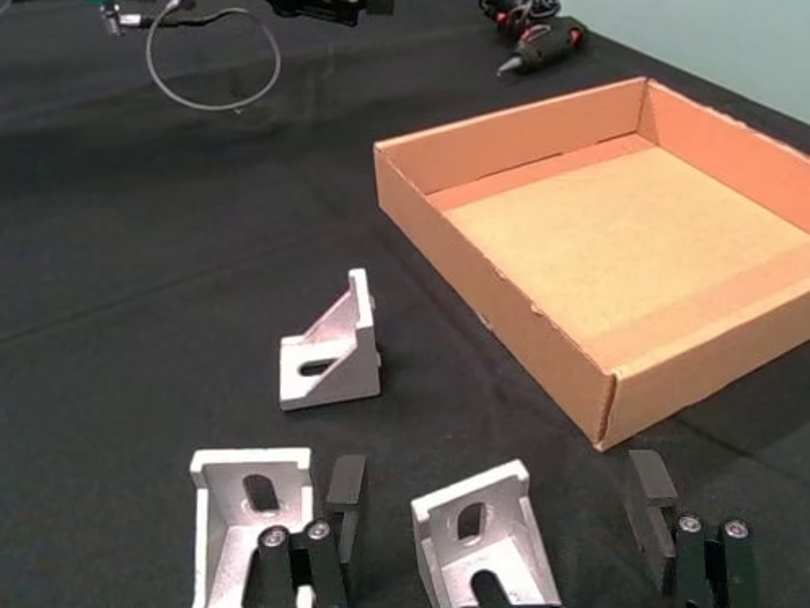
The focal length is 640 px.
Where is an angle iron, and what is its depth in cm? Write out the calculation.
Position in the image: (483, 546)
Opposite edges: (418, 564), (540, 533)
Size in the image = √((540 − 418)² + (564 − 533)²) = 126 px
Actual size ≈ 3.7 cm
Depth = focal length × actual size / size in the image = 640 × 3.7 / 126 = 18.8 cm
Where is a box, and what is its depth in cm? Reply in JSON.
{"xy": [484, 290], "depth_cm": 28.4}
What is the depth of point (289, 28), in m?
0.634
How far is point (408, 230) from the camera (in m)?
0.349
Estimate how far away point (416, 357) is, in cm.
28.0
